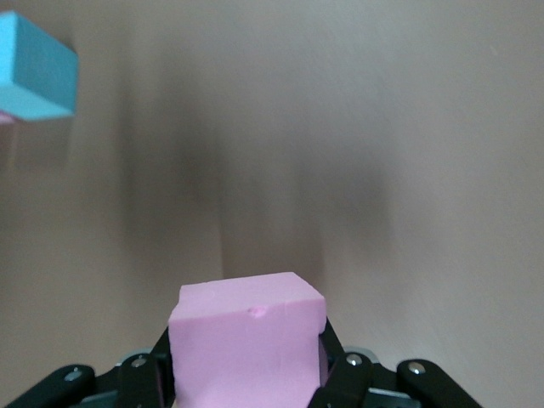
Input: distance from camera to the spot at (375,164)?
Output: 241 millimeters
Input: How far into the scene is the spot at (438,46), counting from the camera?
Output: 241 millimeters
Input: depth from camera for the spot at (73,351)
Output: 276 millimeters
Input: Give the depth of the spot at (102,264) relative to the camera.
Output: 281 millimeters
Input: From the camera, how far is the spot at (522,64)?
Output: 227 millimeters
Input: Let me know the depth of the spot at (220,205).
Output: 264 millimeters
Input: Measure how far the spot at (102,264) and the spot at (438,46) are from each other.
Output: 320 millimeters
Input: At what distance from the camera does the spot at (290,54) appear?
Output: 267 millimeters
